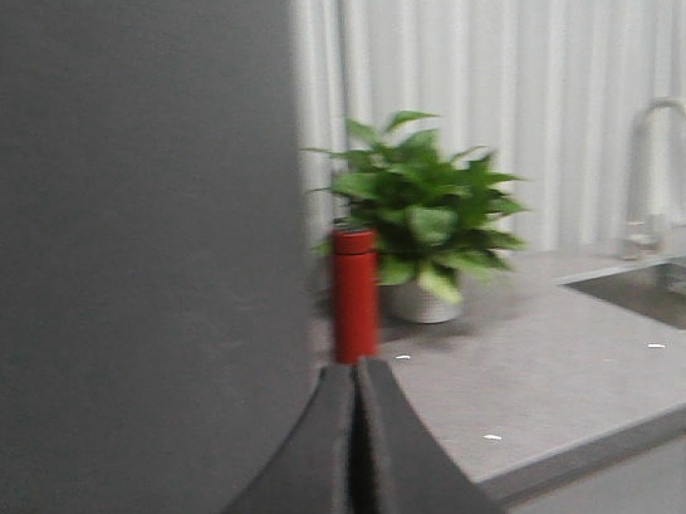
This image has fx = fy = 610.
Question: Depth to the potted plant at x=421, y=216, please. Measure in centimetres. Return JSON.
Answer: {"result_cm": 101.9}

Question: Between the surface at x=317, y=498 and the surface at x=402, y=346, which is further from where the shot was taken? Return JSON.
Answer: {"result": "surface at x=402, y=346"}

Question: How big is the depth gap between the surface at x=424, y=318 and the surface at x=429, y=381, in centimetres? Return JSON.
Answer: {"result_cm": 18.7}

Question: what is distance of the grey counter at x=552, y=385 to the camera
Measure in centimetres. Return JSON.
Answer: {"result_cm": 92.5}

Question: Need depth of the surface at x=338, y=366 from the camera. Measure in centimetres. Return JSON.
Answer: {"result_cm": 11.1}

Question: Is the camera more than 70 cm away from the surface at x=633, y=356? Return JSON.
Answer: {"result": true}

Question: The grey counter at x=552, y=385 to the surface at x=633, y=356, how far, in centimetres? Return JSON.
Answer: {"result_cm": 18.9}

